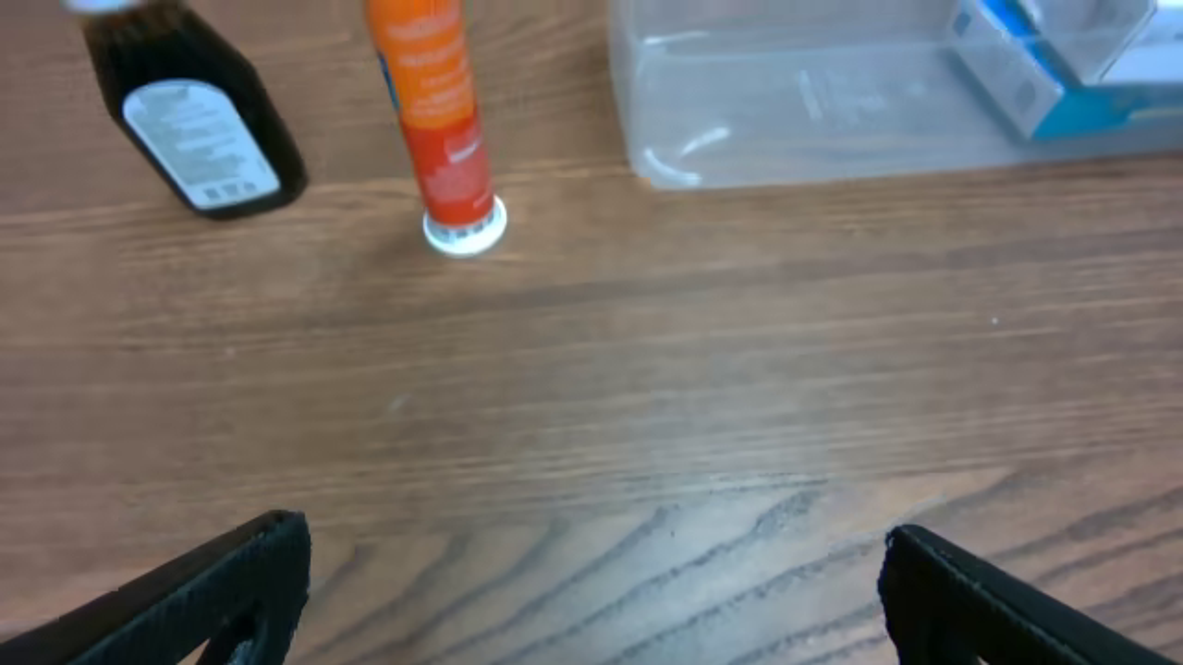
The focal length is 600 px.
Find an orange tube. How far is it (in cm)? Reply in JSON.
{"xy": [431, 111], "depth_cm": 19.1}
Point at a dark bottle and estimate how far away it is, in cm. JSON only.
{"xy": [185, 128], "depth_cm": 21.9}
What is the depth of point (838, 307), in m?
0.228
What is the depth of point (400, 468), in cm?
19.8
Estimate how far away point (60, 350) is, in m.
0.226
